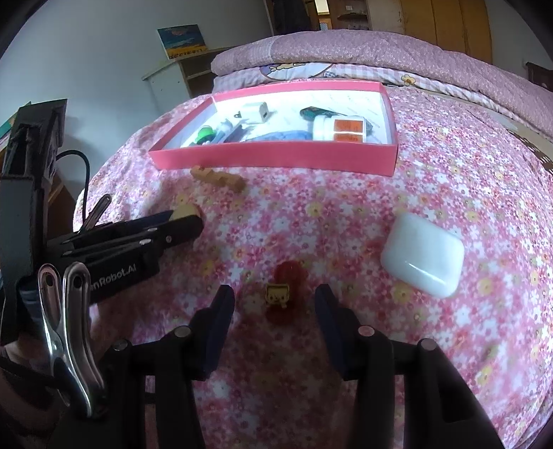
| depth to point x=241, y=127 | 0.246 m |
| more distant of point x=99, y=258 / the white rounded case | the white rounded case |
